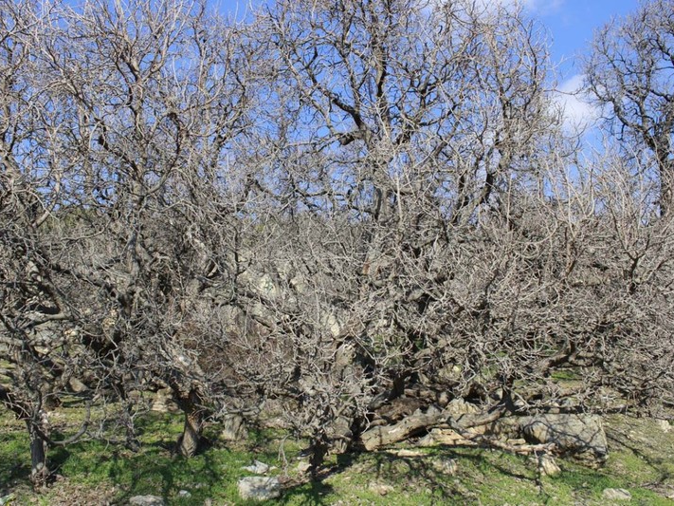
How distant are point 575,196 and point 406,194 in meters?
2.25

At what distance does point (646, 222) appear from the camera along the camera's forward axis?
7.46 m

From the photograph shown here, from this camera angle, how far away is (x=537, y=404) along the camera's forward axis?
664 centimetres

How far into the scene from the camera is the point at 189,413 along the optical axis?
8065 millimetres

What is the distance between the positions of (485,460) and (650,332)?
355 centimetres

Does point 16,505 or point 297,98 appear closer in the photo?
point 16,505

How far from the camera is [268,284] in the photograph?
24.7 feet

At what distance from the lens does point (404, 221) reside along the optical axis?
22.8 feet

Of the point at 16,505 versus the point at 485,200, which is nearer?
the point at 16,505

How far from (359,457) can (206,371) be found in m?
2.48

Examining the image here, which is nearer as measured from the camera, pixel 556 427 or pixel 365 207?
pixel 365 207

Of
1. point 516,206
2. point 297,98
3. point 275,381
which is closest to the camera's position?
point 275,381

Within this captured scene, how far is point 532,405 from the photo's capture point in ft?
22.1

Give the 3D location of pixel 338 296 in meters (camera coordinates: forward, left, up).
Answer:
(6.77, -0.02, -0.48)

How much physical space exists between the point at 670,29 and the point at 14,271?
17800 mm

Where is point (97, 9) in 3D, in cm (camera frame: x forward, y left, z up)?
(732, 287, 291)

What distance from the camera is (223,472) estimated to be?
26.2 feet

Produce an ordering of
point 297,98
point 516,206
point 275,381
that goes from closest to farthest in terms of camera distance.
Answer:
point 275,381
point 516,206
point 297,98

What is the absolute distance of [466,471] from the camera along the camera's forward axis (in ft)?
28.0

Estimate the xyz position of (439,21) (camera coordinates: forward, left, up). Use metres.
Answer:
(8.97, -1.50, 3.38)

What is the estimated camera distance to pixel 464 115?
26.3 ft

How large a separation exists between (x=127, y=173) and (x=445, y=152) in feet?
13.2

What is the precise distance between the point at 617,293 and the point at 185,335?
5.02 meters
